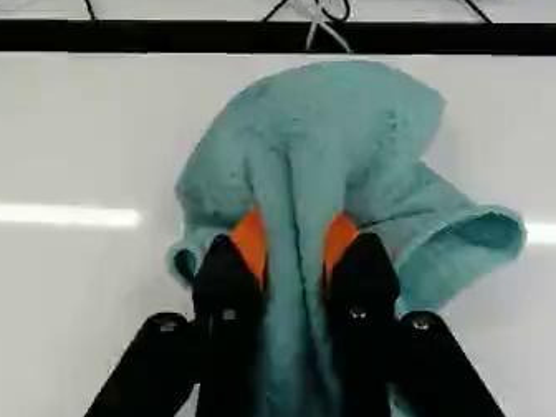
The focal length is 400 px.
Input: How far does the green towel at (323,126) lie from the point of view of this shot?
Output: approximately 15.4 centimetres
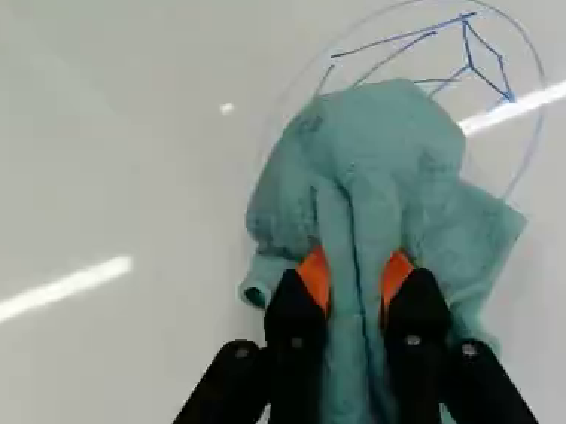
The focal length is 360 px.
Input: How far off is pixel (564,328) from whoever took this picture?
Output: approximately 17.8 centimetres
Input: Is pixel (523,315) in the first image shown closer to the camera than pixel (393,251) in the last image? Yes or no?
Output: no
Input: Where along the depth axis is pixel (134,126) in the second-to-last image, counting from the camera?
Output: approximately 25.1 centimetres
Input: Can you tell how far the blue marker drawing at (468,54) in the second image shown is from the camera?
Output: approximately 24.6 centimetres
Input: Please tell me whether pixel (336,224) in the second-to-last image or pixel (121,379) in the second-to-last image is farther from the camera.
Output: pixel (336,224) in the second-to-last image
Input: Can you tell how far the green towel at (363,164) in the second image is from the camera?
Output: approximately 14.5 centimetres
